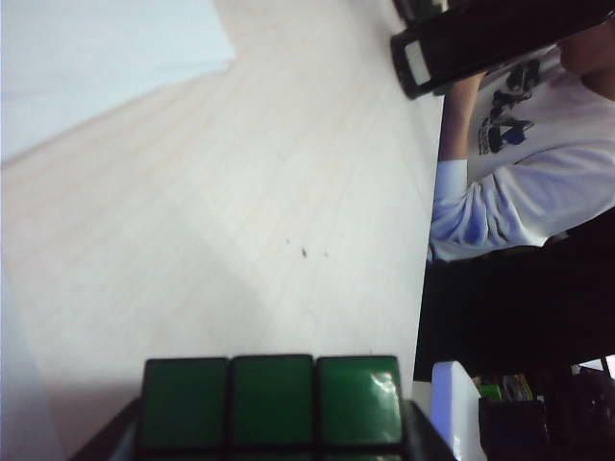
Operator: what depth is the point at column 297, row 281 at
Robot: 8.3 inches
Operator: Give me the range from the camera to the point at column 322, row 82.
Robot: 11.2 inches
Operator: By how much does the camera's distance to the point at column 389, row 241 exceed its distance to the point at column 75, row 260?
Robot: 8.7 inches
Operator: Tell me how far it is between the point at column 239, row 72 and the point at column 75, row 260.
Robot: 4.8 inches
Operator: Where along the depth axis is the point at column 25, row 354, counting from the camera?
Robot: 4.0 inches
Operator: How far away does the point at column 239, row 72 sit from the point where this was shot?
Robot: 8.0 inches
Operator: How far is the point at column 475, row 230 from where the picture was taken?
Robot: 28.6 inches
